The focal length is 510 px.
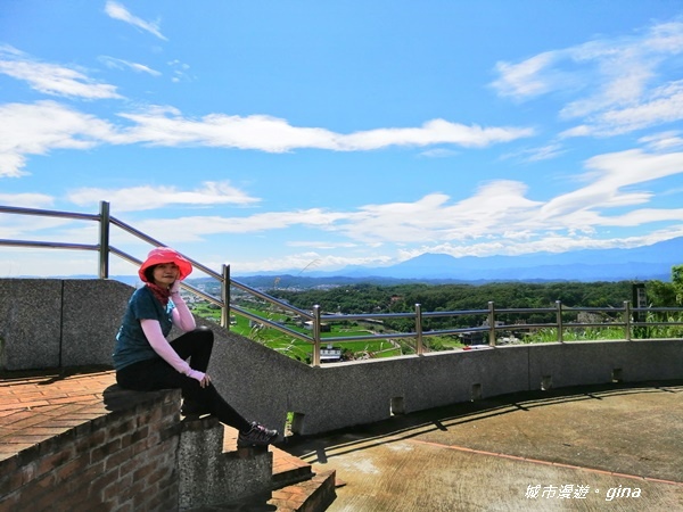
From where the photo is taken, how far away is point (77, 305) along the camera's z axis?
195 inches

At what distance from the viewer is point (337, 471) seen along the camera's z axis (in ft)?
16.3

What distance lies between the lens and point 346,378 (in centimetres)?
654

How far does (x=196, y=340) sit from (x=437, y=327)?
208 inches

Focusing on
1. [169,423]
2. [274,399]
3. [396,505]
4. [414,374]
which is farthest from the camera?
[414,374]

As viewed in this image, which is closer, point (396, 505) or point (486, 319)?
point (396, 505)

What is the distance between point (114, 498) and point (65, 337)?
245 cm

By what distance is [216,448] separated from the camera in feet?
12.3

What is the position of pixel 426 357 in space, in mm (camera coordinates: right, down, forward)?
(1243, 1493, 7402)

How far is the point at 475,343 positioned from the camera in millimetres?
8289

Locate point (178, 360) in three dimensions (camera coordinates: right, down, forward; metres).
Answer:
(-1.12, 0.72, 3.47)

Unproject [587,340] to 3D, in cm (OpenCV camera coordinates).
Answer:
(465, 160, 954)

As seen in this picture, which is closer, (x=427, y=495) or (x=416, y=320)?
(x=427, y=495)

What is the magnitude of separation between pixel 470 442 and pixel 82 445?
4.41 meters

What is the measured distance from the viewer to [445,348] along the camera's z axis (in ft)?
26.7

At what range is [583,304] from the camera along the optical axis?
1222 cm

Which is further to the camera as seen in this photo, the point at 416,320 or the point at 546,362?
the point at 546,362

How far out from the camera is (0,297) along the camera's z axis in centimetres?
461

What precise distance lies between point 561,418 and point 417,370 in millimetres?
2018

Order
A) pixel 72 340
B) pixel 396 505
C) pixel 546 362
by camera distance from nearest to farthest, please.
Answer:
pixel 396 505
pixel 72 340
pixel 546 362

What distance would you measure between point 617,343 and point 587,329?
1090 mm

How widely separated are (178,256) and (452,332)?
5.04 metres

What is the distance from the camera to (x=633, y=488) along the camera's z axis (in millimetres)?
4469
